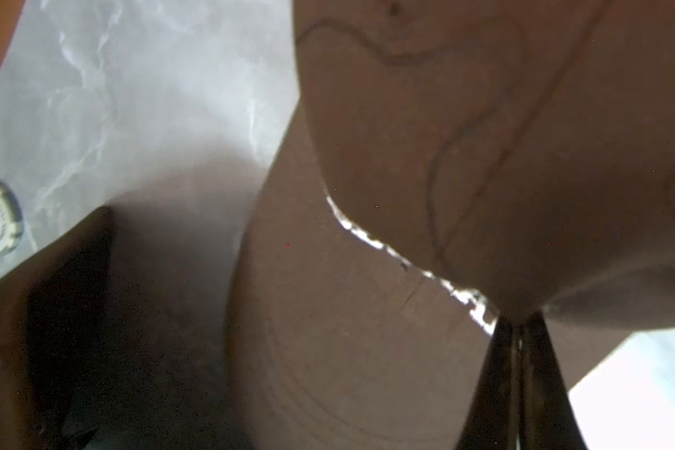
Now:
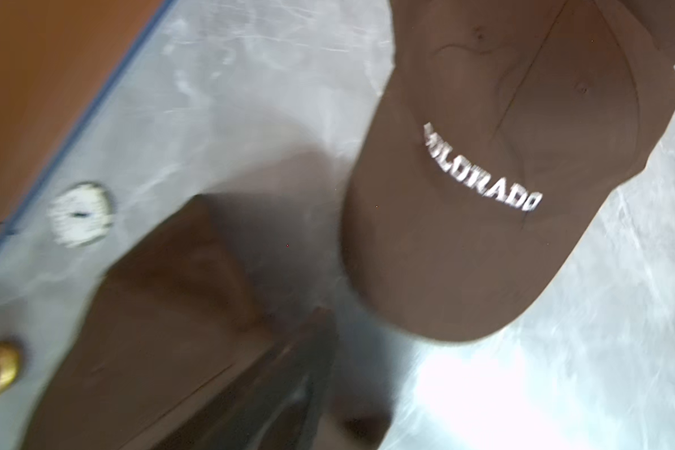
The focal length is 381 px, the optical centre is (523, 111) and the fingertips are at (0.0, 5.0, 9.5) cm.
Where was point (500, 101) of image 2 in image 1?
[440, 204]
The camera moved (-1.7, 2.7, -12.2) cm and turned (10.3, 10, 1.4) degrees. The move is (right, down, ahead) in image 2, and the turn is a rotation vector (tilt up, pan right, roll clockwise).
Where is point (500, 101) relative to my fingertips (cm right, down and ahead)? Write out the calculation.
Same point in image 1: (440, 204)
Lens distortion: small
Corrected for the turn = (440, 204) rotated by (-10.3, -10, -1.4) degrees = (362, 292)
Disparity in y = 292 − 101 = 191 px
Pixels from centre = 292 − 111 = 181 px
Depth = (focal length × move down − pixels from centre × move ahead) ÷ disparity = (381 × 2.7 − 181 × (-12.2)) ÷ 191 = (1028.7 − (-2208.2)) ÷ 191 = 3236.9 ÷ 191 = 16.9 cm
Right of the camera = (x − centre x) × depth ÷ focal length = (500 − 523) × 16.9 ÷ 381 = -1.0 cm
Down from the camera = (y − centre y) × depth ÷ focal length = (101 − 111) × 16.9 ÷ 381 = -0.4 cm
From the fingertips = (right, down, depth) − fingertips = (-1.0, -0.4, 16.9) − (0.0, 5.0, 9.5) = (-1.0, -5.4, 7.4) cm
Is that point where the fingertips would close? no
